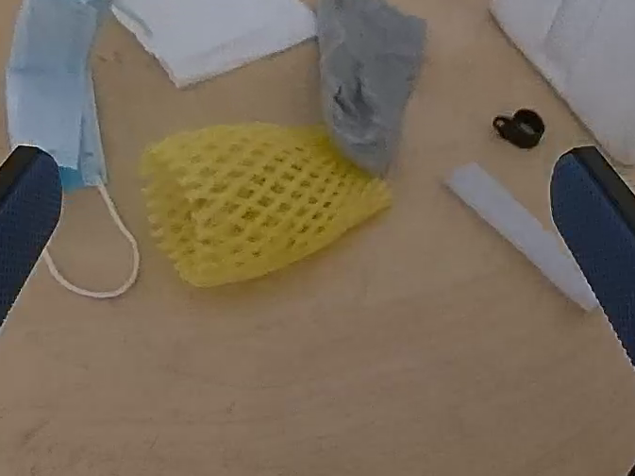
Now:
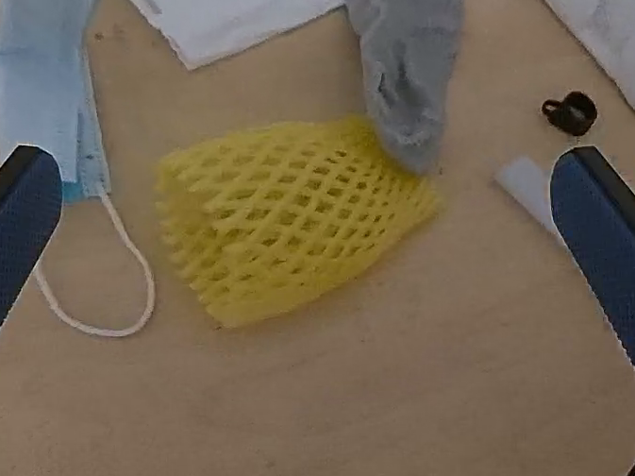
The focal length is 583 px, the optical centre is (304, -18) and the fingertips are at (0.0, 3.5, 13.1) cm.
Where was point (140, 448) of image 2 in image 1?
[117, 390]
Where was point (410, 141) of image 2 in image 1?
[360, 141]
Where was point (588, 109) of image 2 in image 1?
[537, 124]
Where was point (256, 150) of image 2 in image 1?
[224, 140]
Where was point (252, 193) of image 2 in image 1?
[217, 171]
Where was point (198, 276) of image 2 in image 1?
[174, 246]
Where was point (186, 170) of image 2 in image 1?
[165, 153]
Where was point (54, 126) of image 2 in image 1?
[60, 129]
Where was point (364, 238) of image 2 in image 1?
[315, 218]
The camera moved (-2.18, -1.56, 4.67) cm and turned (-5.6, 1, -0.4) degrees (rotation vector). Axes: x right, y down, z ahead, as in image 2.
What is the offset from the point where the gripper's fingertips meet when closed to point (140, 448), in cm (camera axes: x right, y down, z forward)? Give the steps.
In image 1: (117, 390)
Lens distortion: too large to triangulate
Estimated depth ≈ 14.2 cm
Right of the camera ≈ -5.5 cm
Down from the camera ≈ 15.5 cm
Offset = (right, down, depth) − fingertips = (-5.5, 15.5, 14.2) − (0.0, 3.5, 13.1) = (-5.5, 12.0, 1.1) cm
Between the fingers? no
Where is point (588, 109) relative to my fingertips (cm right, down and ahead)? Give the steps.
In image 1: (537, 124)
Lens distortion: too large to triangulate
Estimated depth ≈ 28.8 cm
Right of the camera ≈ 15.6 cm
Down from the camera ≈ 7.0 cm
Offset = (right, down, depth) − fingertips = (15.6, 7.0, 28.8) − (0.0, 3.5, 13.1) = (15.6, 3.5, 15.7) cm
Between the fingers? no
